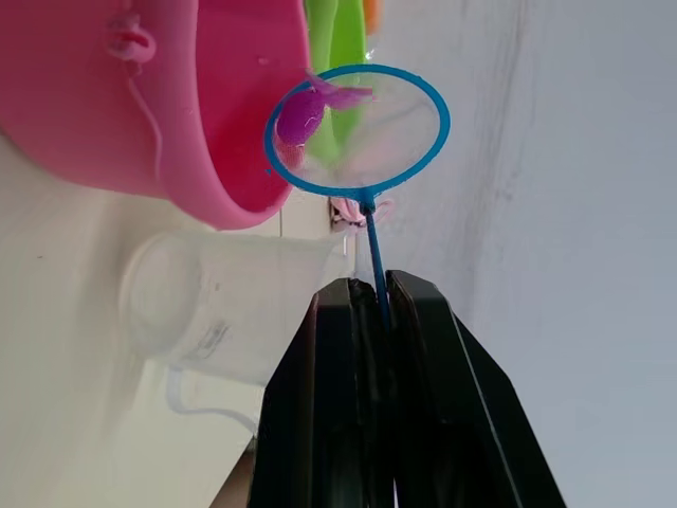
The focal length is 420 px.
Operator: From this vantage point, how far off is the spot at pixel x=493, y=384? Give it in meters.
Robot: 0.063 m.
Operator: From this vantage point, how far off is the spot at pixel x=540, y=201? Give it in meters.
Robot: 0.736 m.
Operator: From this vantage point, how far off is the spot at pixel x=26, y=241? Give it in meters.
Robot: 0.171 m.
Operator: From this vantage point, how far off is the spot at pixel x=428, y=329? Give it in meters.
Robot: 0.067 m.
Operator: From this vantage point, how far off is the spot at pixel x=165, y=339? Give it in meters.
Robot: 0.235 m.
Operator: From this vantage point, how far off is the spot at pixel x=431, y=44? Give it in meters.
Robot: 0.720 m.
